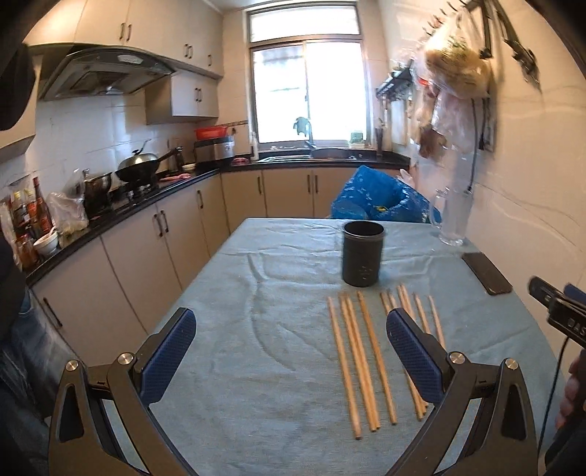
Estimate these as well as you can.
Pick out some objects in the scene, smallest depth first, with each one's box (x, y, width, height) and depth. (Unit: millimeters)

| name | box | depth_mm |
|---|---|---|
| wooden chopstick | [327, 297, 35, 142] | 185 |
| wooden chopstick | [381, 293, 42, 128] | 187 |
| wooden chopstick | [357, 291, 40, 134] | 188 |
| wooden chopstick | [338, 293, 39, 139] | 260 |
| black cylindrical cup | [342, 220, 43, 67] | 356 |
| wooden chopstick | [397, 284, 32, 130] | 359 |
| clear glass pitcher | [429, 187, 44, 59] | 482 |
| hanging plastic bag | [432, 90, 43, 64] | 572 |
| blue plastic bag | [331, 165, 98, 58] | 901 |
| hanging plastic bag | [410, 83, 38, 78] | 931 |
| silver rice cooker | [194, 135, 40, 29] | 1563 |

